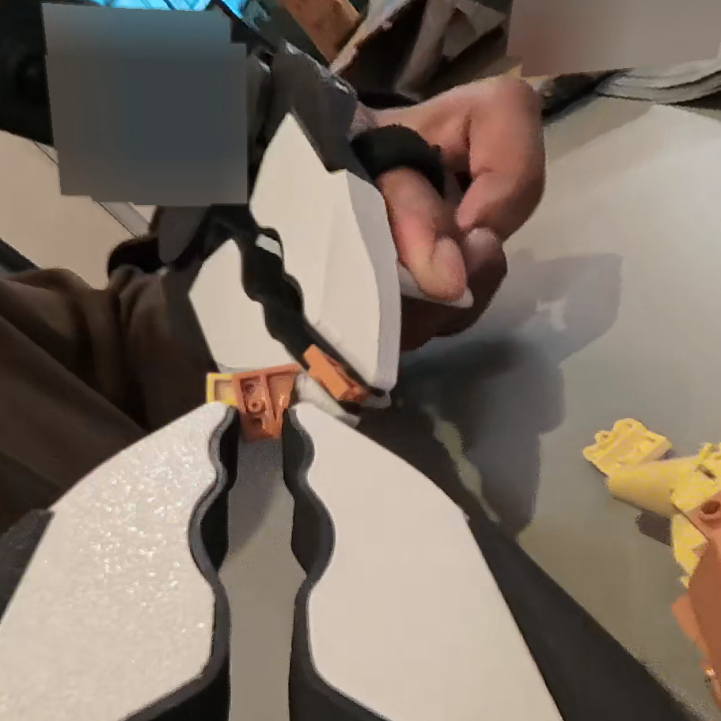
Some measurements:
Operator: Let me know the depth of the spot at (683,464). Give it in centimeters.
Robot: About 14.2 centimeters
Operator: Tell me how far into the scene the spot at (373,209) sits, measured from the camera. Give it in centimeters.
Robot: About 16.5 centimeters
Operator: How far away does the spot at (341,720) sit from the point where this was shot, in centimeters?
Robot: About 6.5 centimeters
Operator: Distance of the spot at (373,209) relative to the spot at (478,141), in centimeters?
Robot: About 5.3 centimeters
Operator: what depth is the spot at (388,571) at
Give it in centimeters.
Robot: About 8.5 centimeters
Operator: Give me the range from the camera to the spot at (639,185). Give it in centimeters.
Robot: About 28.3 centimeters
